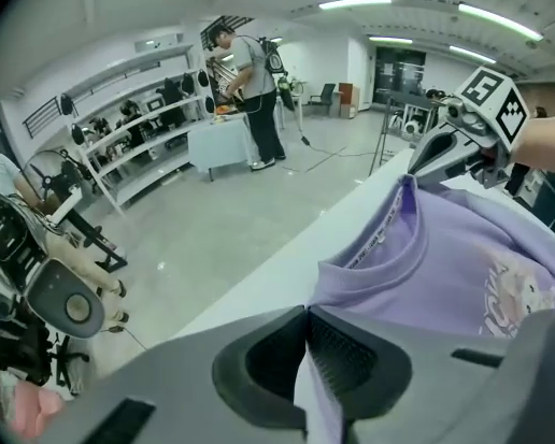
Prompt: What's the depth to pixel x=315, y=91 in meters? Leave out the unit.
Response: 4.27

Prompt: What's the depth to pixel x=427, y=234 in meters? Leave out the unit.
Response: 0.14

Prompt: What's the depth to pixel x=225, y=317 in meters? Leave out the unit.
Response: 0.13

